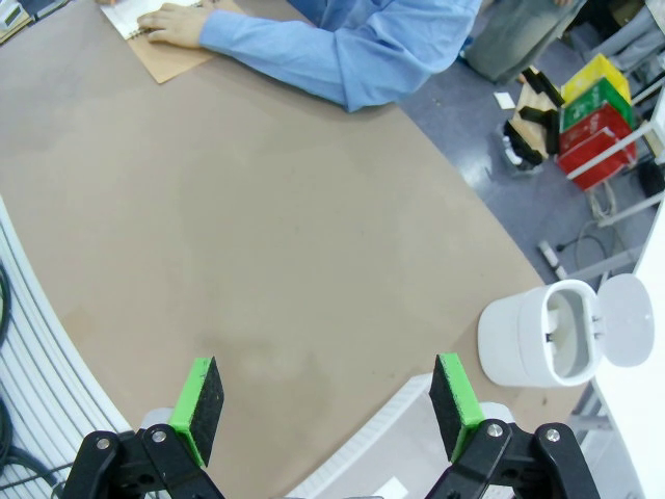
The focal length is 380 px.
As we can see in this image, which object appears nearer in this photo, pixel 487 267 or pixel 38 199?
pixel 38 199

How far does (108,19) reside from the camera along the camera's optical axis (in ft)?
1.66

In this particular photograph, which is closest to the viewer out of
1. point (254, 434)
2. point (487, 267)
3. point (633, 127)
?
point (254, 434)

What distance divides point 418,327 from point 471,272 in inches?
4.85

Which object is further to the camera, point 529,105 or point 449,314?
point 529,105

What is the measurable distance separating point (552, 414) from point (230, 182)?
0.61 metres

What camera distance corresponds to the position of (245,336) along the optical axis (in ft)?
1.44

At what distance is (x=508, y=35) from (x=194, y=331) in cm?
198.6

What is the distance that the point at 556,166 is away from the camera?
1.91 metres

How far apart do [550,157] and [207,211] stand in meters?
2.11

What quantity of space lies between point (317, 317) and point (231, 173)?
222 millimetres

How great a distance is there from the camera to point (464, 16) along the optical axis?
1.444ft

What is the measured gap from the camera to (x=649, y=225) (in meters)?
2.09

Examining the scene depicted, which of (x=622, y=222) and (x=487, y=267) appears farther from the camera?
(x=622, y=222)

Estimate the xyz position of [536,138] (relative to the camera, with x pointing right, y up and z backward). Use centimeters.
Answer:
(113.1, 65.6, -181.3)

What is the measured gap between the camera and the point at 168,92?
1.629 feet

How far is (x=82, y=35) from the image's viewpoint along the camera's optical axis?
0.49 m

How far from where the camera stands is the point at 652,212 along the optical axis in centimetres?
214.5

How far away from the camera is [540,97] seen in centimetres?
204.0

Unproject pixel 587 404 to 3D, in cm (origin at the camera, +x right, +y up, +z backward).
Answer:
(133.3, -77.1, -154.8)

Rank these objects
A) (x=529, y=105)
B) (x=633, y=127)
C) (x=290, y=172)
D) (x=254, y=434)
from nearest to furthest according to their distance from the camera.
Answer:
(x=254, y=434)
(x=290, y=172)
(x=633, y=127)
(x=529, y=105)

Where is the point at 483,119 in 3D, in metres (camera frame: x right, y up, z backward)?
(0.819, 0.748, -1.843)

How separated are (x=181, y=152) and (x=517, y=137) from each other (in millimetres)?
1759
